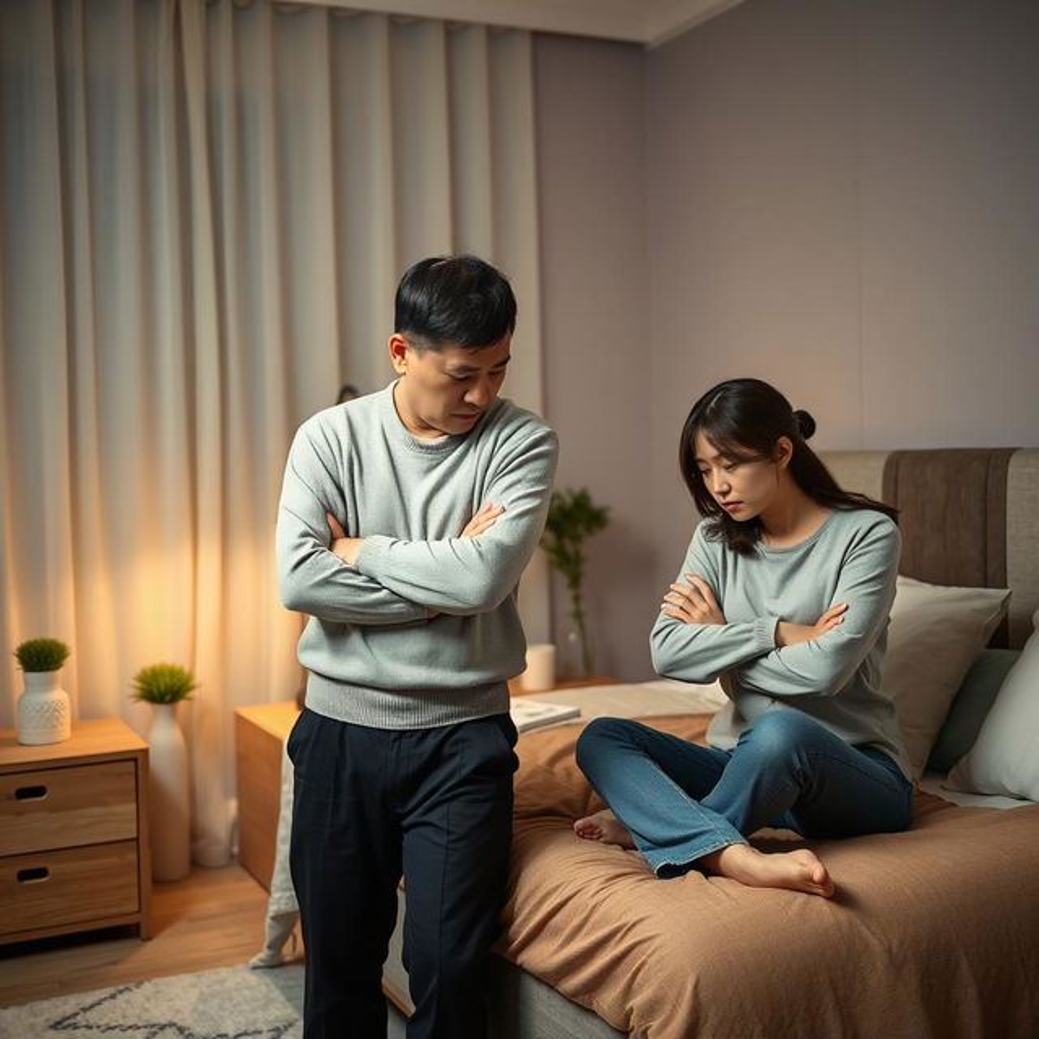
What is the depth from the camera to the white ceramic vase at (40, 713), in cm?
326.6
